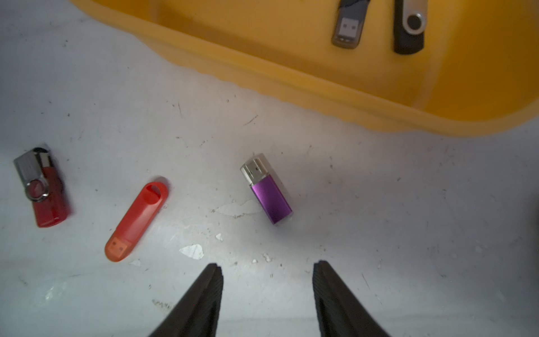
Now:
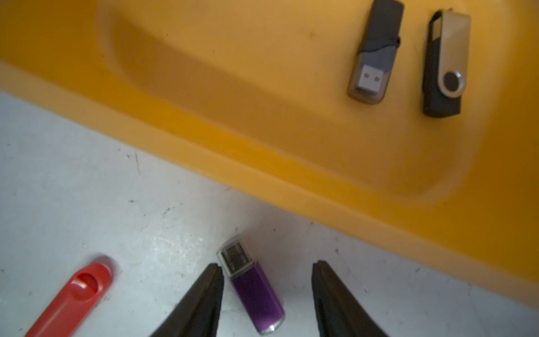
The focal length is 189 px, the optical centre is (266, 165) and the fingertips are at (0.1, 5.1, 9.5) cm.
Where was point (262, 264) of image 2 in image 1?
[274, 177]
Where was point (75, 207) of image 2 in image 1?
[140, 144]
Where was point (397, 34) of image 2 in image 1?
out of view
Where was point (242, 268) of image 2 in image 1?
[259, 178]
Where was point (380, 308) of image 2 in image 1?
[368, 210]
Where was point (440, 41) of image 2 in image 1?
out of view
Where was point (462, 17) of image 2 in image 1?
out of view
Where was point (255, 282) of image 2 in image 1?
[269, 187]
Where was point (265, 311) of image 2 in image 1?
[278, 209]
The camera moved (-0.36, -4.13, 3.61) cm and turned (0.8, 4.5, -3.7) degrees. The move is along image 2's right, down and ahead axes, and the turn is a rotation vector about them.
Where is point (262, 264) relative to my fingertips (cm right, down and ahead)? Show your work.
In image 1: (274, 177)
Lens distortion: small
Corrected for the turn = (274, 177) rotated by (-0.8, -4.5, 3.7) degrees = (258, 180)
Disparity in y = 180 - 264 = -84 px
Pixels from centre = 180 - 165 = 15 px
Depth = (focal length · move down - pixels from centre · move ahead) / disparity = (189 · (-4.13) - 15 · 3.61) / (-84) = (-780.57 - 54.15) / (-84) = -834.72 / (-84) = 9.9 cm
Right of the camera ≈ -0.2 cm
Down from the camera ≈ 4.9 cm
From the fingertips = (right, down, depth) - fingertips = (-0.2, 4.9, 9.9) - (0.1, 5.1, 9.5) = (-0.3, -0.2, 0.4) cm
Is that point where the fingertips would close? yes
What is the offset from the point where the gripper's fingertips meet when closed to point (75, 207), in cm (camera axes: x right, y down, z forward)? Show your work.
In image 1: (140, 144)
Lens distortion: small, but non-square pixels can throw off triangulation
Depth by eye ≈ 10.3 cm
Right of the camera ≈ -10.4 cm
Down from the camera ≈ 2.1 cm
From the fingertips = (right, down, depth) - fingertips = (-10.4, 2.1, 10.3) - (0.1, 5.1, 9.5) = (-10.5, -3.0, 0.8) cm
Is that point where the fingertips would close? no
